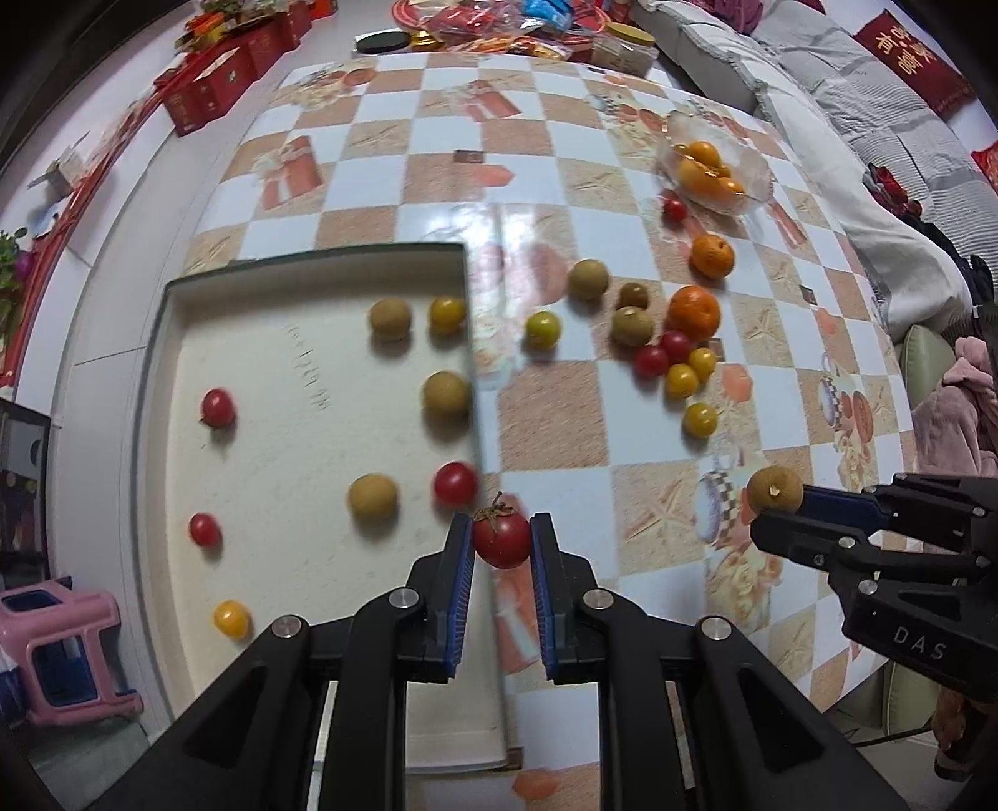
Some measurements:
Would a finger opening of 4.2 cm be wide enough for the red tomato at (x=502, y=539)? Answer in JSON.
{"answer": true}
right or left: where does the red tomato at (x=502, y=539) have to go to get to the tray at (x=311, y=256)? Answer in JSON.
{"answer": "left"}
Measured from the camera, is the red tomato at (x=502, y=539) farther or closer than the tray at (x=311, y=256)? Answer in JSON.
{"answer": "closer"}
